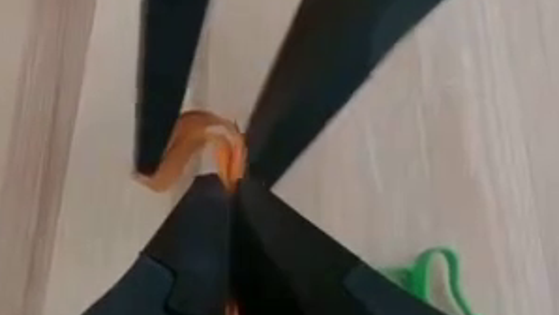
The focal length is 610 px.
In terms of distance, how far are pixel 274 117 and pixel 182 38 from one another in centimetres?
2.4

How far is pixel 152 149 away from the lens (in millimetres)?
114

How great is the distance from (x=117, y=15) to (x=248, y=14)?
55 mm

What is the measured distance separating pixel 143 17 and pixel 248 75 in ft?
0.432

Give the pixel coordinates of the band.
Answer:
(203,149)

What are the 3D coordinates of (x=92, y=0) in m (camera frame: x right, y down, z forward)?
(-0.073, -0.061, 0.227)

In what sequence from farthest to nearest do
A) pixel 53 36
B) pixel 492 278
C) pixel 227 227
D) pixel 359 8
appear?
pixel 492 278
pixel 53 36
pixel 359 8
pixel 227 227

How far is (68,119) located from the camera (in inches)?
8.17

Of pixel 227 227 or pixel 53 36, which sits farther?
pixel 53 36

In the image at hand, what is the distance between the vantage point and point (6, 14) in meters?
0.212

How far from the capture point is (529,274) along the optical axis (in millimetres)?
256

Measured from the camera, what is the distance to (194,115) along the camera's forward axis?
0.124 m

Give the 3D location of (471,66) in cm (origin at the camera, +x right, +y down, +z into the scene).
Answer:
(8.3, -4.1, 28.3)

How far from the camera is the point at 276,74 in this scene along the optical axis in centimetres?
13.0

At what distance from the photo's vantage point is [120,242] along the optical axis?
0.201 meters

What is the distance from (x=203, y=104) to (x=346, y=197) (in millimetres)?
64

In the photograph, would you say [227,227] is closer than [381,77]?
Yes

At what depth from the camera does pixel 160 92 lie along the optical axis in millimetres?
111
